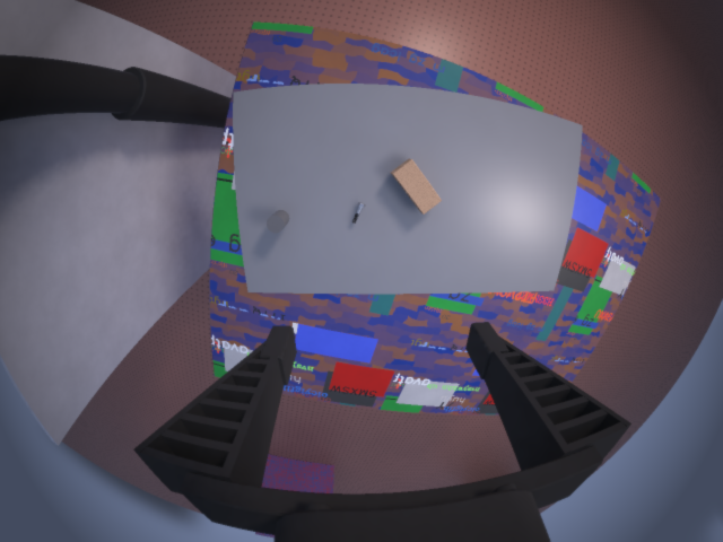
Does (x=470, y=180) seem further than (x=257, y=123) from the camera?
Yes

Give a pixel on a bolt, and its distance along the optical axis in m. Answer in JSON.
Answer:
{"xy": [358, 211], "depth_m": 0.386}

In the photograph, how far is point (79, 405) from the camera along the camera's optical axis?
0.301 meters

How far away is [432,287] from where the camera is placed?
1.461 ft

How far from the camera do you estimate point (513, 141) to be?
1.161ft

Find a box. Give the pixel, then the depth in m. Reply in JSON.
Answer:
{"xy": [416, 185], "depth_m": 0.357}

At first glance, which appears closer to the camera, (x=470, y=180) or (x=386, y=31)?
(x=470, y=180)

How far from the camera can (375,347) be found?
49.1 centimetres

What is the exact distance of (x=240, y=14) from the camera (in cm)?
67.8

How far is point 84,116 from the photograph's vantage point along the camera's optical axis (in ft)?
0.765

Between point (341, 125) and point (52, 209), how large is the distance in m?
0.443

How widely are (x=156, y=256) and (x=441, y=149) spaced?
654mm

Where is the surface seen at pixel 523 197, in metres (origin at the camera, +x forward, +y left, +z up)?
(0.388, -0.254, 0.116)

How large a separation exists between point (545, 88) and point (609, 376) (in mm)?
2097

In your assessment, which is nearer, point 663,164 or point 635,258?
point 635,258

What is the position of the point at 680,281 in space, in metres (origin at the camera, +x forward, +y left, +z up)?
(1.228, -2.514, -0.085)

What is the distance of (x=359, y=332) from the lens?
1.565 feet

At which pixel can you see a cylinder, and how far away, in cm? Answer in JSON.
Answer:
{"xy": [278, 221], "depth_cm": 35.9}

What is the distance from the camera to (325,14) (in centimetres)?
70.9

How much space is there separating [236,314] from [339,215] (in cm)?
24.8
